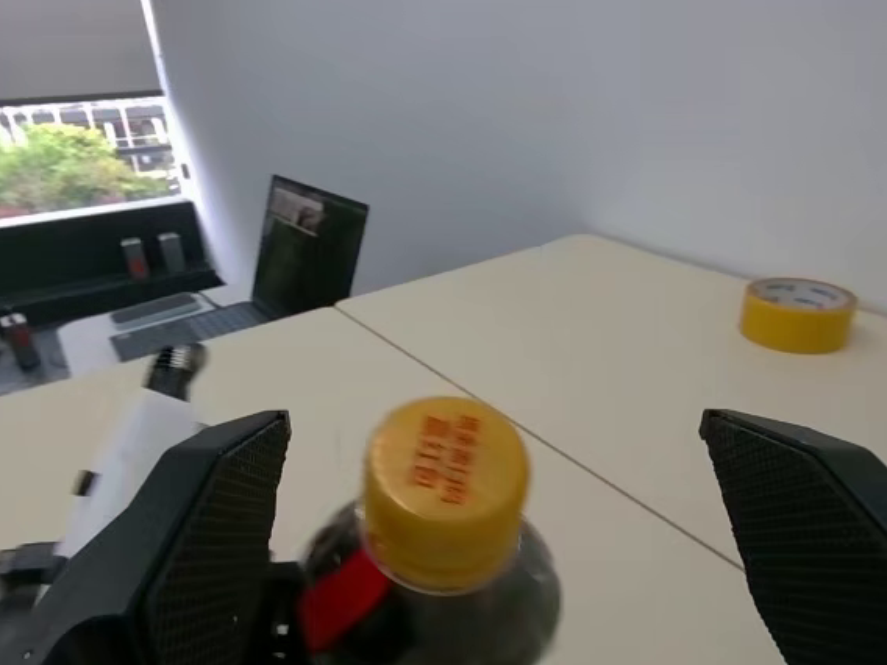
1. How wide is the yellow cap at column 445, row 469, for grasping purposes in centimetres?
roughly 2.5 centimetres
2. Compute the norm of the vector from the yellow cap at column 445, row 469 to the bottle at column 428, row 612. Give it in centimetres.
approx 3.1 centimetres
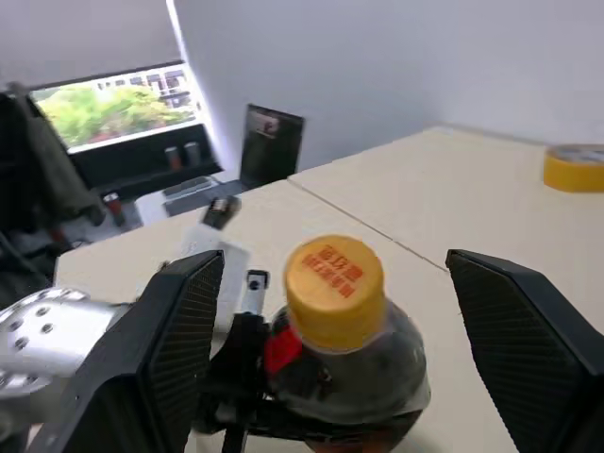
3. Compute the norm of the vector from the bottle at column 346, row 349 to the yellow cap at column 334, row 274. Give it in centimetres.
approx 2.1 centimetres
